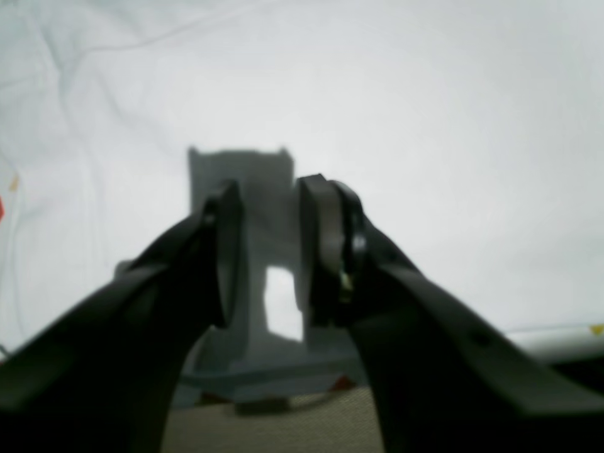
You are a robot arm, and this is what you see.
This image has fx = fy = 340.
**Question:** Need depth of the surface at (380, 244) from the camera.
A: 1.6cm
B: 2.9cm
C: 8.9cm
D: 5.1cm
**Answer:** C

**Question:** Looking at this photo, would you say the surface at (39, 367) is nearer to the camera than the surface at (350, 213)?
A: Yes
B: No
**Answer:** A

**Question:** How much more depth does the surface at (357, 266) have than the surface at (550, 385)?
A: 10.5cm
B: 6.1cm
C: 2.0cm
D: 3.5cm
**Answer:** D

**Question:** How far from the camera would you say the surface at (189, 241) is?
A: 25.8cm
B: 5.2cm
C: 15.1cm
D: 8.9cm
**Answer:** D

**Question:** what depth is the surface at (342, 238) at
A: 4.7cm
B: 8.8cm
**Answer:** B

**Question:** The surface at (357, 266) to the surface at (39, 367), how far?
A: 6.6cm
B: 10.9cm
C: 18.0cm
D: 4.0cm
**Answer:** A

